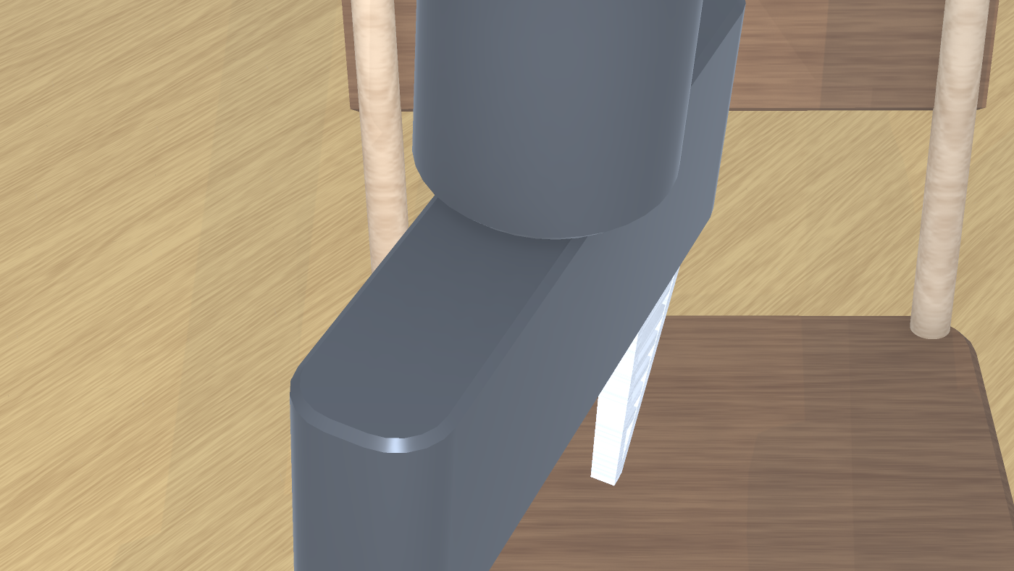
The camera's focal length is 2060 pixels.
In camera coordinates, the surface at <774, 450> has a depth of 135 centimeters.
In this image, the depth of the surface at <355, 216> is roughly 245 centimeters.
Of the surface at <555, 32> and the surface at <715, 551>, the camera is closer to the surface at <555, 32>.
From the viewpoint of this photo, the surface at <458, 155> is 34 centimeters away.
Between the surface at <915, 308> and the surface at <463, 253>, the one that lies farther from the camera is the surface at <915, 308>.
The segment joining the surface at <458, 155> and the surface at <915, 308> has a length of 114 centimeters.
